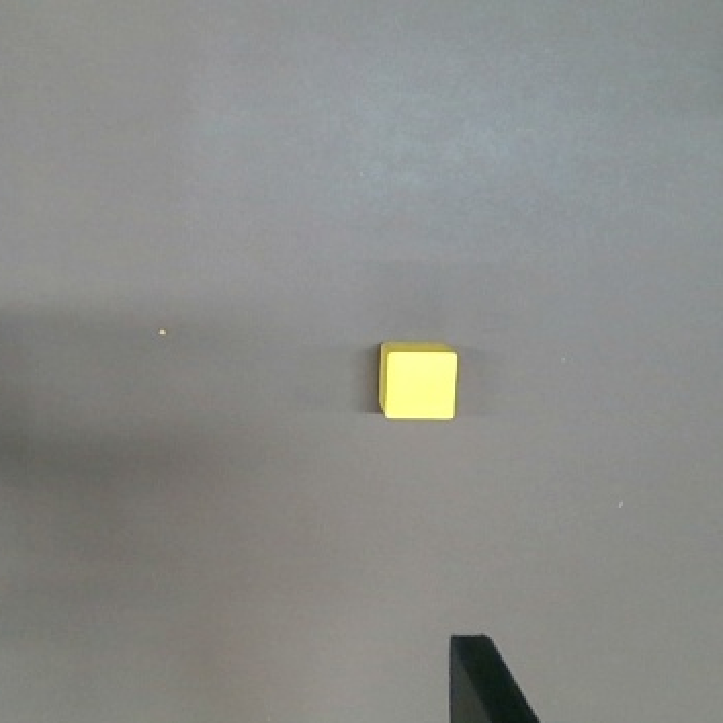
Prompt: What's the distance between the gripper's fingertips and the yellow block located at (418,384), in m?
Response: 0.425 meters

